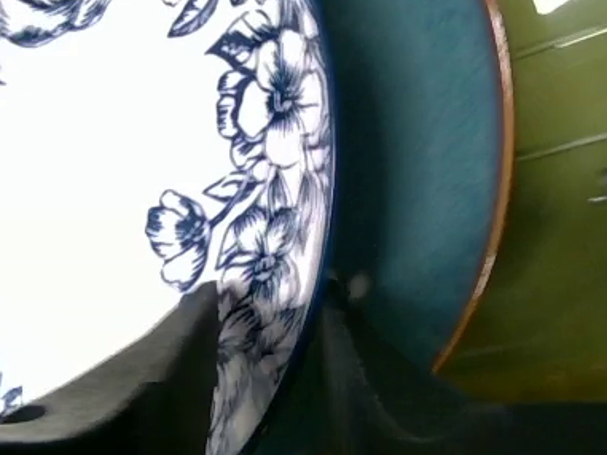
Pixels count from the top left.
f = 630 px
Prompt: Left or right: which way must the jaws travel to line up with the dark teal plate at pixel (415, 66)? Tell me briefly.
Response: Hmm, right.

Prompt: How far does the TCP still need to travel forward to reach the level of the dark teal plate at pixel (415, 66)? Tell me briefly.
Response: Roughly 4.3 centimetres.

